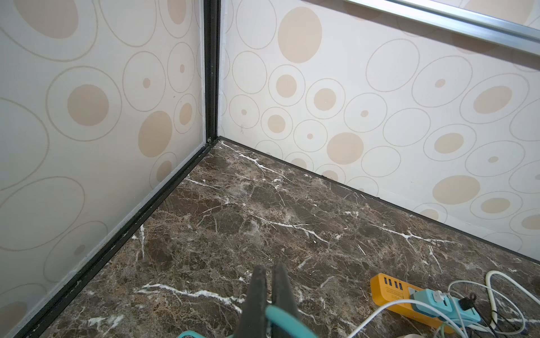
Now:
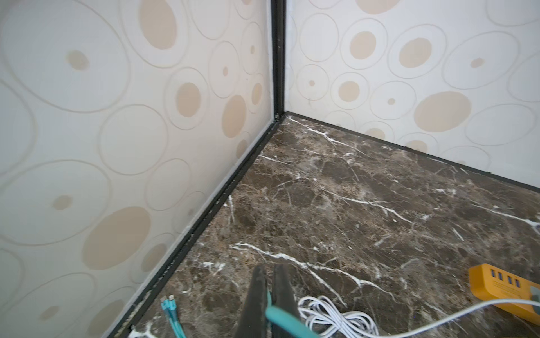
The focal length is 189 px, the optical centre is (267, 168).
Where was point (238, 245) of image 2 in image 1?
[146, 287]
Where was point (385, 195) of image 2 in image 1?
[307, 218]
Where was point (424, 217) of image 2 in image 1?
[337, 237]
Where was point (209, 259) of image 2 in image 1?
[100, 313]
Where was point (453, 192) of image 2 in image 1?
[356, 214]
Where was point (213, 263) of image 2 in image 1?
[104, 318]
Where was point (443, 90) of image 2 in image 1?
[345, 131]
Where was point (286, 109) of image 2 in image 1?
[219, 134]
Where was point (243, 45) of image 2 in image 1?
[171, 62]
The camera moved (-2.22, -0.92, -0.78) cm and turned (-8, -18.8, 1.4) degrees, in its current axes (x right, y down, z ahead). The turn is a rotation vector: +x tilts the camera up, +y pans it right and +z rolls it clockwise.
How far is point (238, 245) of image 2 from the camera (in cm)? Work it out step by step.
Match in image 1: (146, 287)
Lens distortion: small, but non-square pixels can throw off triangulation
Estimated depth ≈ 39.4 cm
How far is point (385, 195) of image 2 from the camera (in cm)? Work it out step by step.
Match in image 1: (307, 218)
Lens distortion: small
With the camera's turn undone = (307, 218) rotated by (8, 18.8, -1.4) degrees = (378, 193)
Parallax in x = 378 - 385 = -7 px, too small to triangulate
Estimated depth ≈ 44.7 cm
